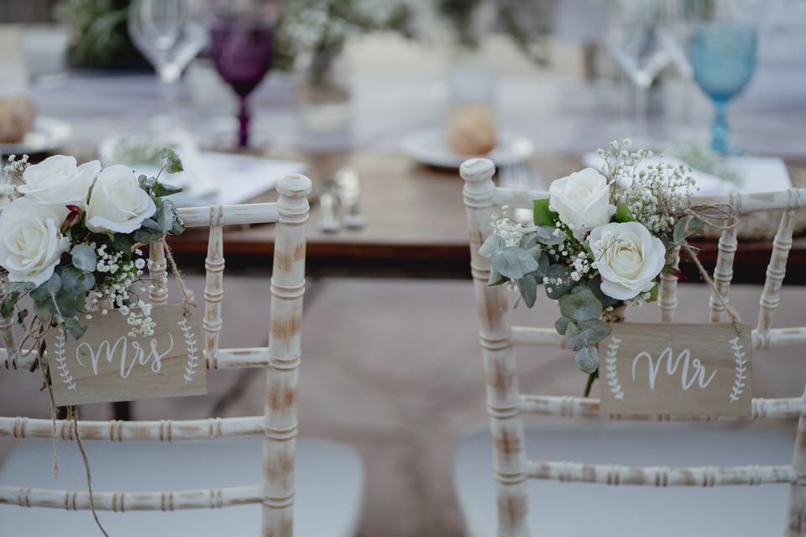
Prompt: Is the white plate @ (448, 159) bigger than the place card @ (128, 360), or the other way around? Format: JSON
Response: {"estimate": "white plate"}

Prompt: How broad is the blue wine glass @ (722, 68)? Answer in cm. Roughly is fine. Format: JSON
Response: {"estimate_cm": 8}

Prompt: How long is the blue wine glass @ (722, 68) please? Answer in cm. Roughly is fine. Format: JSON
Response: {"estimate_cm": 18}

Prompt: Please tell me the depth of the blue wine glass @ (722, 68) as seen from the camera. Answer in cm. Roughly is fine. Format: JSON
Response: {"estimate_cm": 175}

